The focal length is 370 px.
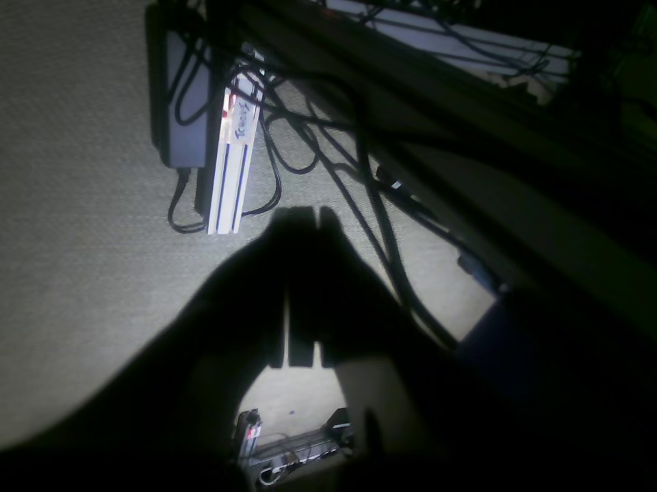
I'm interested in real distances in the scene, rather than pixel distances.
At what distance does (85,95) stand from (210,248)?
0.349m

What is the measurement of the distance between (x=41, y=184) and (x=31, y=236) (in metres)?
0.105

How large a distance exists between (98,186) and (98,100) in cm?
14.3

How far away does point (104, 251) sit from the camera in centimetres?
66.7

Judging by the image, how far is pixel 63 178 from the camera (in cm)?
56.6

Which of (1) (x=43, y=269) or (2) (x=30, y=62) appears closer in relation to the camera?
(2) (x=30, y=62)

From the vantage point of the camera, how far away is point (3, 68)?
17.92 inches

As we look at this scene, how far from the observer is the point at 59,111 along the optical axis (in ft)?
1.671

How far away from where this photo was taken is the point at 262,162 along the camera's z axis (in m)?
0.662

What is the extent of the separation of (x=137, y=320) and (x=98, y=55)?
54.0 centimetres

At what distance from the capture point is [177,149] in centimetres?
55.8

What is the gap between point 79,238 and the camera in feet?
2.078

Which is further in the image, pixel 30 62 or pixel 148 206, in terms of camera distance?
pixel 148 206

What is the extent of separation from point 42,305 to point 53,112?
393 millimetres

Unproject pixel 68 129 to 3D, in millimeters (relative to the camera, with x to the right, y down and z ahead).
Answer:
(-389, -175, 528)

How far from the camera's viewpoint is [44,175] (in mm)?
551

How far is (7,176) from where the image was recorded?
1.741 feet

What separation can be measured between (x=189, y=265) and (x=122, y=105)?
1.108 ft

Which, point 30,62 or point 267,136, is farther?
point 267,136

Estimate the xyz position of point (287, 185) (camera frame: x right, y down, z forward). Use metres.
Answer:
(-0.081, -0.117, 0.715)

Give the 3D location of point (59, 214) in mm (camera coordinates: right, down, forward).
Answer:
(-455, -54, 595)
